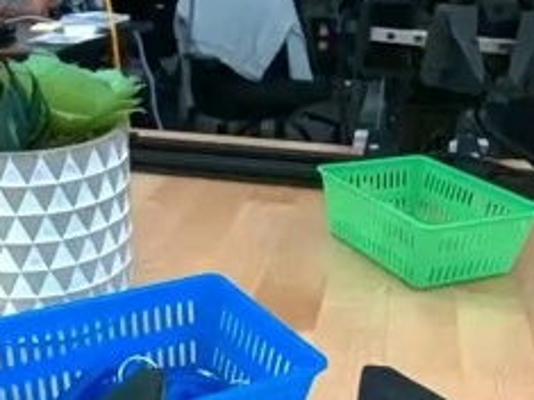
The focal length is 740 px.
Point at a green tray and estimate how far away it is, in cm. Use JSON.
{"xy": [460, 251], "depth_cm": 53.1}
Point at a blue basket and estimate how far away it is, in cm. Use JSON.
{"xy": [192, 323], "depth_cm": 43.0}
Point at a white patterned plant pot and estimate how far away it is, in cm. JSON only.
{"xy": [30, 219], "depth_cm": 43.0}
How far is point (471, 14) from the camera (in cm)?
51.5
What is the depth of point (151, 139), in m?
0.852
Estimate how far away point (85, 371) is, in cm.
40.4
